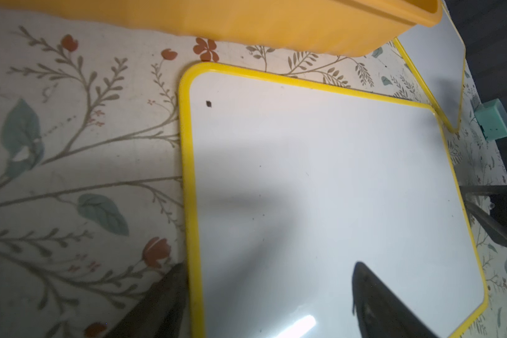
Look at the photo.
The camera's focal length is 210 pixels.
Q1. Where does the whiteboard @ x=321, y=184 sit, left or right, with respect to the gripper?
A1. For the whiteboard @ x=321, y=184, it's right.

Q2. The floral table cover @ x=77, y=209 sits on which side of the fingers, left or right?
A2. The answer is left.

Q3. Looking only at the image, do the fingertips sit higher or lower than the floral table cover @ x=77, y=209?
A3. The fingertips are lower in the image.

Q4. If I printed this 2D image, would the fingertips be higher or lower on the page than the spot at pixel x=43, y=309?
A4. In the 2D image, the fingertips appear higher than the spot at pixel x=43, y=309.

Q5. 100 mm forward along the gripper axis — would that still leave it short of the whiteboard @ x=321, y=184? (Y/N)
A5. N

